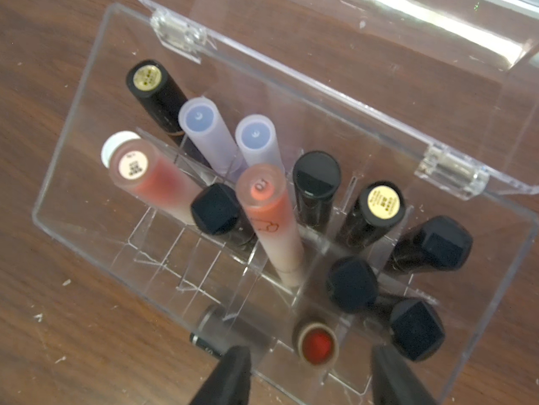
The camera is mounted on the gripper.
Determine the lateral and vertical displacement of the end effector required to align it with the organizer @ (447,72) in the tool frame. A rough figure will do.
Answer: right: 12 centimetres, up: 7 centimetres
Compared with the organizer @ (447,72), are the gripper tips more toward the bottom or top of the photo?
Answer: bottom
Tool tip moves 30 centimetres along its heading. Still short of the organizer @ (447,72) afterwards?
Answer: no
